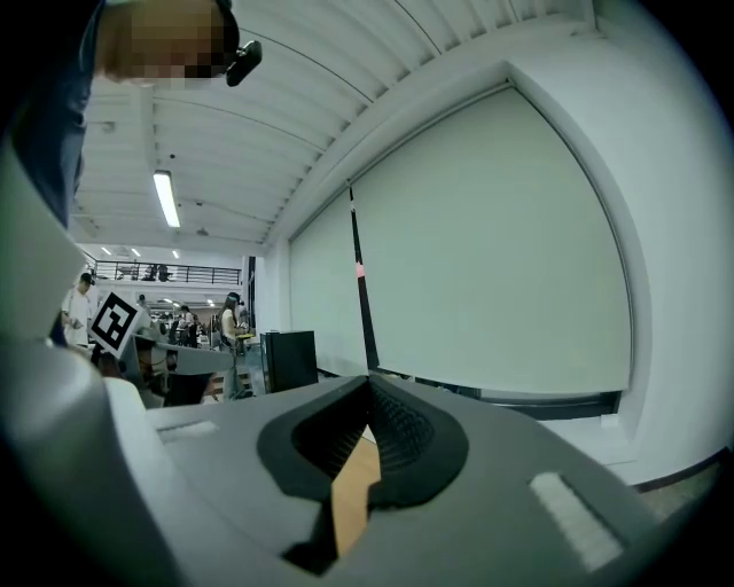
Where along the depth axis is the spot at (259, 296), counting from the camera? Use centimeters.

approx. 359.2cm

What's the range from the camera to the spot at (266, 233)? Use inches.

approx. 116.3in

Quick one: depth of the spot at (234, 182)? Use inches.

approx. 63.5in

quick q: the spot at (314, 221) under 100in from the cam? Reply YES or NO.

YES

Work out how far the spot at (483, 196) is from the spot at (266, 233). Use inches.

approx. 134.6in

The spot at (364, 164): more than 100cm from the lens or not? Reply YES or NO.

YES

